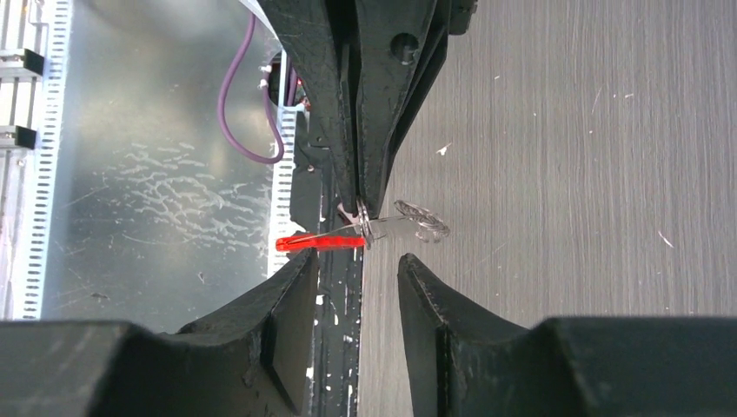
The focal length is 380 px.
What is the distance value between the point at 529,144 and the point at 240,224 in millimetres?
400

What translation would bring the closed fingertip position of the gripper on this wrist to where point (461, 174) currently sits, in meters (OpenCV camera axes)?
(0.131, -0.069, 0.343)

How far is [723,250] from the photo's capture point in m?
0.451

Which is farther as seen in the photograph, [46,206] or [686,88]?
[46,206]

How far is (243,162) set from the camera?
0.523 meters

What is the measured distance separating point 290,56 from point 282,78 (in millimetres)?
447

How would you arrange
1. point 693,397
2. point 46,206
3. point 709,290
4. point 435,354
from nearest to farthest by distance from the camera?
point 693,397 < point 435,354 < point 709,290 < point 46,206

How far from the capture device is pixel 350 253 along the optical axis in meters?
0.499

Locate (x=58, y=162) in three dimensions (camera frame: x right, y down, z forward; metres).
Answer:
(-0.454, -0.075, 0.553)

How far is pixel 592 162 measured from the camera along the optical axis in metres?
0.475

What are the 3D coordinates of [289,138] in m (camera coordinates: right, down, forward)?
(-0.102, -0.103, 0.518)

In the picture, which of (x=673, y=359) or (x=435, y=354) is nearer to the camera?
(x=673, y=359)

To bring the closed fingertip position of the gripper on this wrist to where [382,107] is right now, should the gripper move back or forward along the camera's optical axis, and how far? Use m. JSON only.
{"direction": "back", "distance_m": 0.028}

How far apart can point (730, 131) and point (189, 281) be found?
2.376 ft

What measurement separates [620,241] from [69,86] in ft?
2.644

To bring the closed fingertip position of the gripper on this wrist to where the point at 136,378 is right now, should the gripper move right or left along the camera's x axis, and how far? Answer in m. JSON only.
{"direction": "left", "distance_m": 0.019}

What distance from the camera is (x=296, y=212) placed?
1.668ft

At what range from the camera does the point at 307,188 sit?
510 mm

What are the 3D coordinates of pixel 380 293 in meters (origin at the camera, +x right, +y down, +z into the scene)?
(0.021, 0.105, 0.492)

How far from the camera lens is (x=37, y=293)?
21.27 inches

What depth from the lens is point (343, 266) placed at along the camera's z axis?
1.635ft

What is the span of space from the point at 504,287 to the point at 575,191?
0.153 metres

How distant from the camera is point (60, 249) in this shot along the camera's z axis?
0.542 meters

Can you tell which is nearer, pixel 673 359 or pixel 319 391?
pixel 673 359

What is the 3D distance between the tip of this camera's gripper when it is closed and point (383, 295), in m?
0.354

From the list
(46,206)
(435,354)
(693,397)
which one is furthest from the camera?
(46,206)

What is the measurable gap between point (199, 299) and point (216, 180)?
0.544 feet
